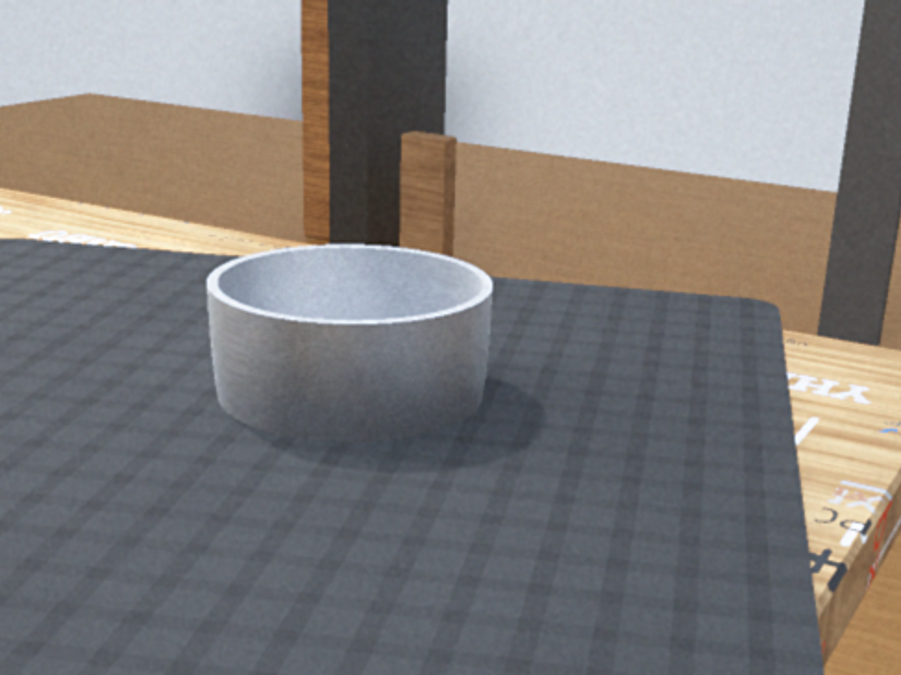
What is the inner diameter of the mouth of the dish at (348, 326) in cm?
9.0
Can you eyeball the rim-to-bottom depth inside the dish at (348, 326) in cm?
3.8
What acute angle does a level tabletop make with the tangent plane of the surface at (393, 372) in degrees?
88
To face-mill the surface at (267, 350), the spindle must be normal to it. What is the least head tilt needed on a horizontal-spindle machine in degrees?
1
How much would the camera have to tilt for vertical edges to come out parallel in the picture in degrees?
18
